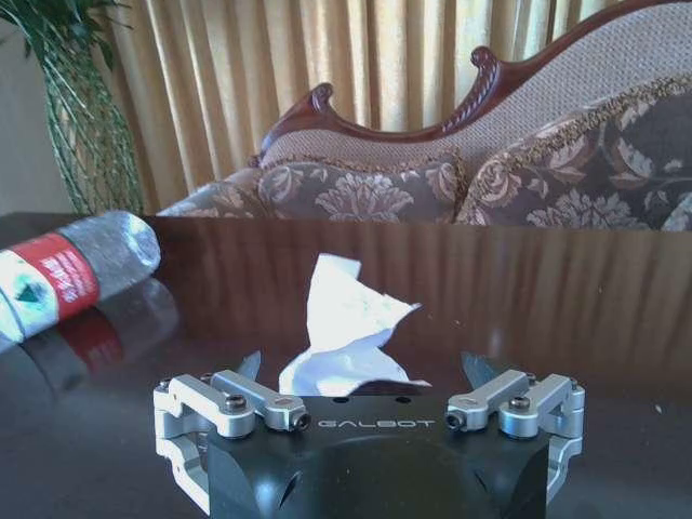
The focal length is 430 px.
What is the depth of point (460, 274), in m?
0.335
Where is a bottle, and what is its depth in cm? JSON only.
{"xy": [70, 275], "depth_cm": 30.0}
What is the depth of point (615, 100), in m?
1.123
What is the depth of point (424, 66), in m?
1.917
